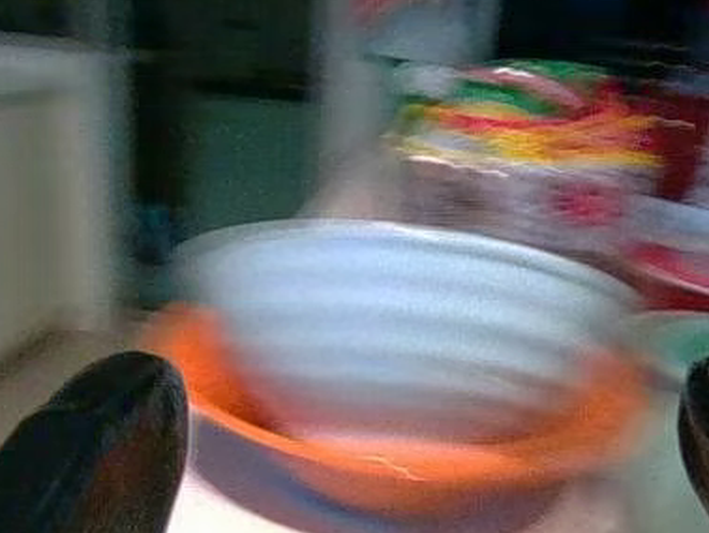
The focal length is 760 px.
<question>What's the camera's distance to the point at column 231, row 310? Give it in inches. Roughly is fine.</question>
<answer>10 inches</answer>
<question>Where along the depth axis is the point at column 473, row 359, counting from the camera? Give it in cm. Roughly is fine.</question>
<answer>24 centimetres</answer>
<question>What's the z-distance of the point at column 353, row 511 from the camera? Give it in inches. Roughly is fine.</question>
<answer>11 inches</answer>
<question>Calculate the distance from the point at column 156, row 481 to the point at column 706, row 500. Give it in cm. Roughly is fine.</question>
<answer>7 centimetres</answer>
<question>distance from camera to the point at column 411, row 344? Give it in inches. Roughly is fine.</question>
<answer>9 inches</answer>
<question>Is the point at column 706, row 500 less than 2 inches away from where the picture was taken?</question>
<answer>No</answer>
